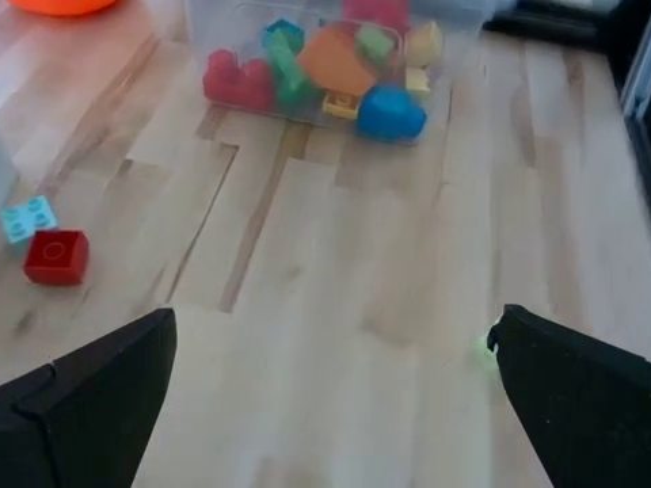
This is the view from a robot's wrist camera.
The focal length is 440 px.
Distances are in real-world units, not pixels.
Measured point to point, the point at (513, 453) and the point at (495, 418) are 0.8 inches apart.
The z-distance from the camera to the point at (575, 349) is 3.3 inches.
In camera coordinates, the point at (513, 453) has a depth of 10.7 inches.
Comparing the point at (495, 418) with the point at (516, 153), the object at greater depth is the point at (516, 153).
The distance from the camera to the point at (323, 357) is 11.4 inches.
The point at (516, 153) and the point at (559, 42) are 8.7 inches apart.
The distance separating the point at (575, 349) and the point at (323, 357) is roughly 8.6 inches.
